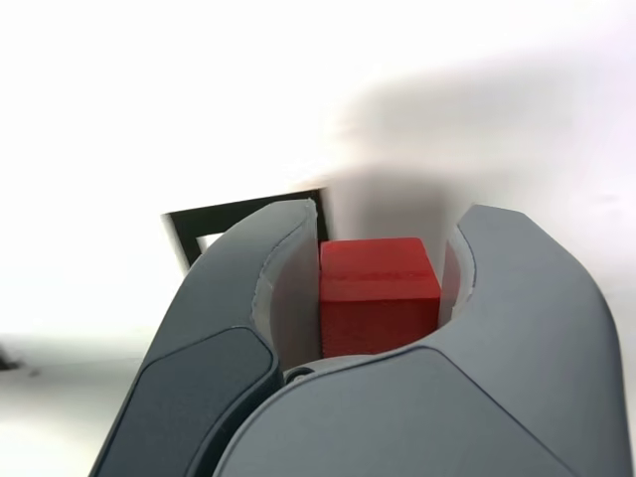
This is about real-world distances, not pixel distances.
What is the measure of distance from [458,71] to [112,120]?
0.589ft

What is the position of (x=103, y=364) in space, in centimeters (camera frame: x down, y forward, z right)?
(9.6, 29.5, -16.2)

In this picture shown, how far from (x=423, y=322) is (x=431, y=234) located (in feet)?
0.367

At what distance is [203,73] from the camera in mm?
193

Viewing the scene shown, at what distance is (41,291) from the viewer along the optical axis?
265 mm

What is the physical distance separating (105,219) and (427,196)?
0.628ft

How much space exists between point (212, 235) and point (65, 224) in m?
0.093

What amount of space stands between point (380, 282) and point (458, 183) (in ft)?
0.366

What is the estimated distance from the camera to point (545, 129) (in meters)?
0.195

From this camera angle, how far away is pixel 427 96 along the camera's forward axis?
0.628 ft

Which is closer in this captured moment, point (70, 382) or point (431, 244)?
point (431, 244)

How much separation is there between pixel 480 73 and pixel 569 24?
0.041 meters

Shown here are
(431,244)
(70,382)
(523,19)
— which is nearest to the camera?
(523,19)

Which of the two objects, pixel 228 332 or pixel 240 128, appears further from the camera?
pixel 240 128

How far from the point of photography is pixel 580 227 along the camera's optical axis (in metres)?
0.218

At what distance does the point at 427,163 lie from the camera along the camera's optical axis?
0.207 m

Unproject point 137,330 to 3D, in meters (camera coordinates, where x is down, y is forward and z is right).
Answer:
(0.065, 0.276, -0.127)

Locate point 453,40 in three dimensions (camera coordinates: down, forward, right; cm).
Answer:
(-9.3, 17.9, 6.5)

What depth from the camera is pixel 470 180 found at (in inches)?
8.25

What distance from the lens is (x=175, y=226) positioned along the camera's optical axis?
23.4cm

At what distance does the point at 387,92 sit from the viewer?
7.55 inches

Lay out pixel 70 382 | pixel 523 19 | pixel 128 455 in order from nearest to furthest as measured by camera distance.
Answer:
pixel 128 455 < pixel 523 19 < pixel 70 382

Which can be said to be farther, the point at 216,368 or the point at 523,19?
the point at 523,19
